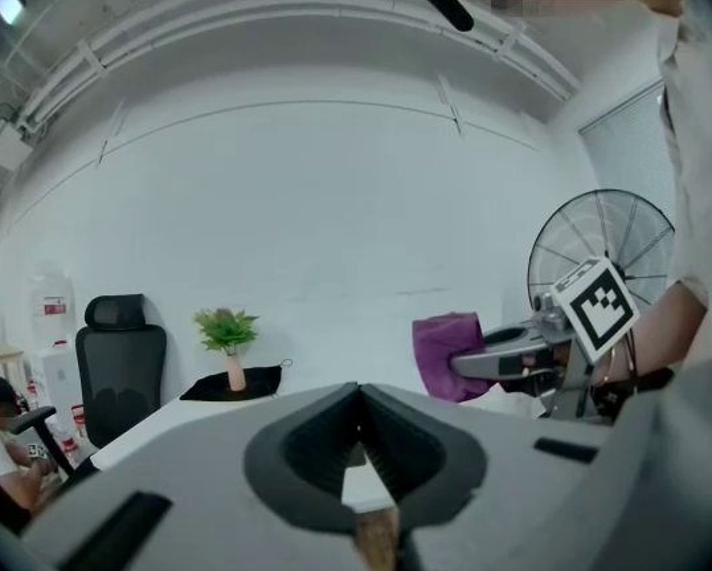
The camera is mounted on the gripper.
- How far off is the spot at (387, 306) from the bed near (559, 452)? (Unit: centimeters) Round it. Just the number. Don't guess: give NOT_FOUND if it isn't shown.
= NOT_FOUND
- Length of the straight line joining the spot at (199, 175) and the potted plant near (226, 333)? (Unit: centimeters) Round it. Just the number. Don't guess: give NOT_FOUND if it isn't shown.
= 81
